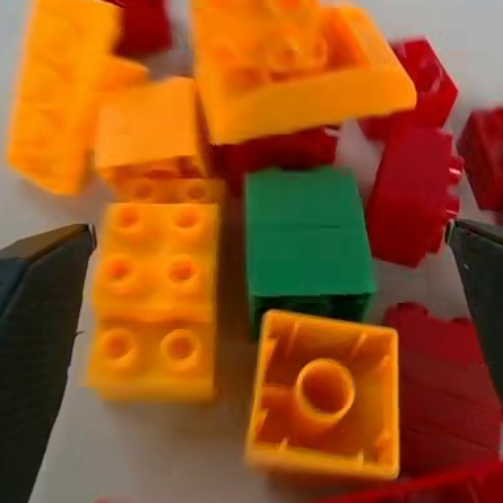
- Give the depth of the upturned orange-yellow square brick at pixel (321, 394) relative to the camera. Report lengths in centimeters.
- 10.6 cm.
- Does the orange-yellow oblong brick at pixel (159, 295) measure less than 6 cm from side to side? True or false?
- True.
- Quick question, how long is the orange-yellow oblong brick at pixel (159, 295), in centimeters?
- 4.7 cm.
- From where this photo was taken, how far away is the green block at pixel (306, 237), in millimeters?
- 128 mm.
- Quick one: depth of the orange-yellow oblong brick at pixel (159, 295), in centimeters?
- 12.0 cm.
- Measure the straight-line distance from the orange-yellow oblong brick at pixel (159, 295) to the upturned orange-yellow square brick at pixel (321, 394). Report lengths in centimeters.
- 4.2 cm.
